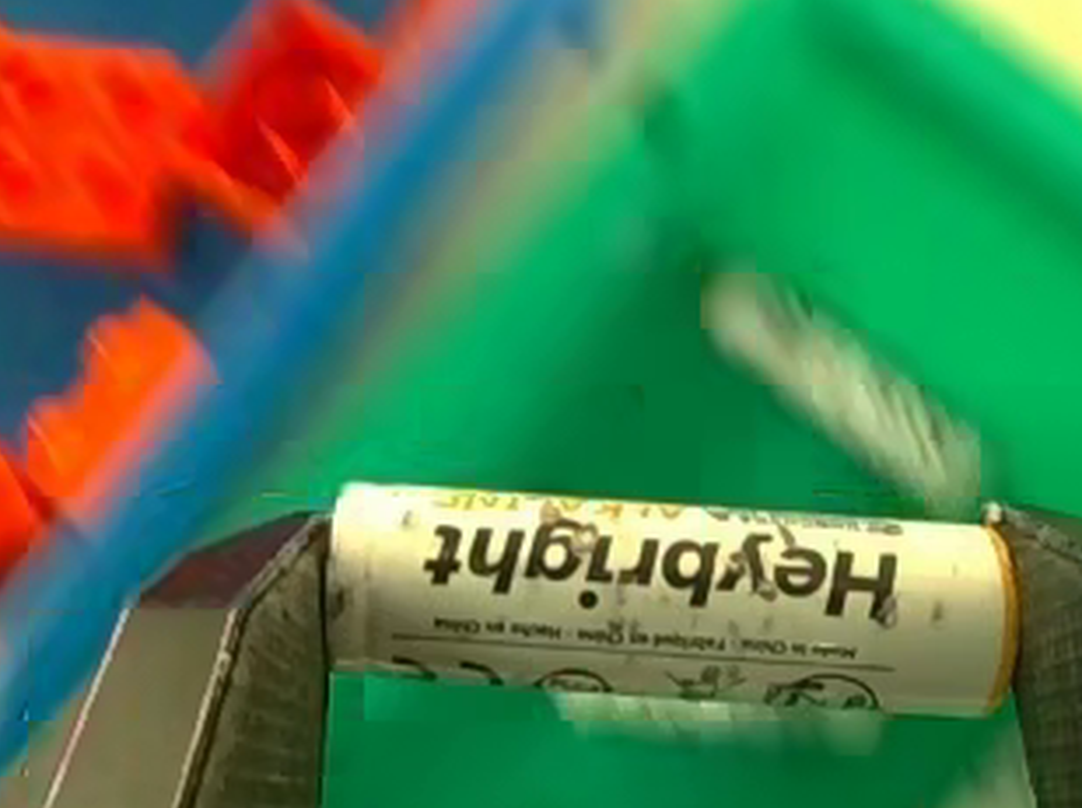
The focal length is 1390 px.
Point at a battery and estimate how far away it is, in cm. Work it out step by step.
Position in the image: (667, 596)
Edges: (665, 698), (678, 506)
Apparent size = √((678 − 665)² + (698 − 506)²) = 192 px
True size ≈ 1.3 cm
Distance = focal length × true size ÷ apparent size = 1390 × 1.3 ÷ 192 = 9.4 cm
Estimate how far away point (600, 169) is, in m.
0.176
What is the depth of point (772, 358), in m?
0.206
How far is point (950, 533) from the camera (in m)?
0.098
